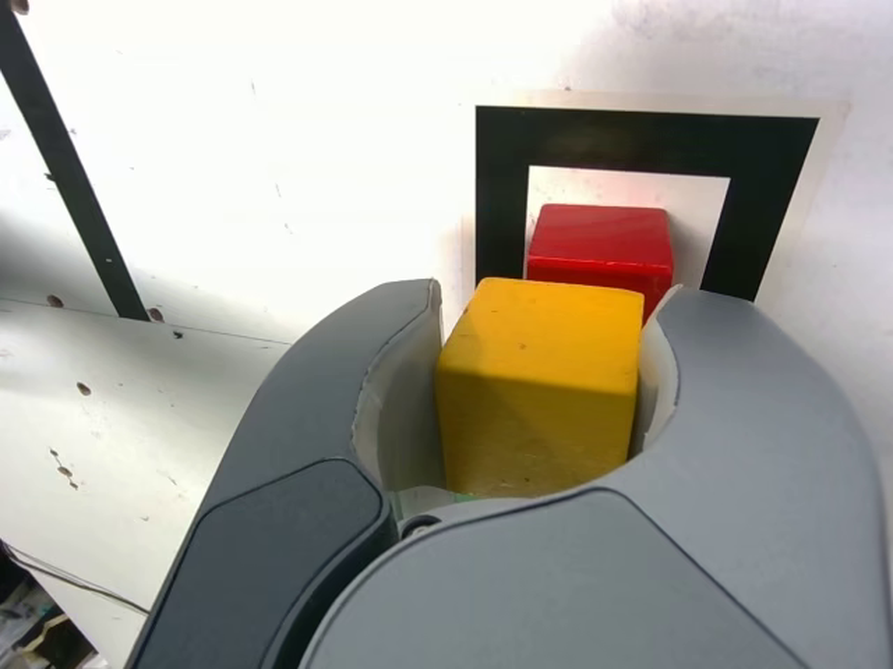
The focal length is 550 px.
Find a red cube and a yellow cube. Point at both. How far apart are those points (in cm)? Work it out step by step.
Red cube: pixel (611, 247), depth ≈ 15.8 cm
Yellow cube: pixel (537, 365), depth ≈ 10.7 cm
Gap in the image plane ≈ 4.4 cm
Depth gap = 15.8 - 10.7 = 5.1 cm
Straight-line distance = √(gap in the image plane² + depth gap²) = √(4.4² + 5.1²) = 6.7 cm
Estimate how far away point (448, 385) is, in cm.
11.1
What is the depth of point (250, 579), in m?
0.062
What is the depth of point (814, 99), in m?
0.147
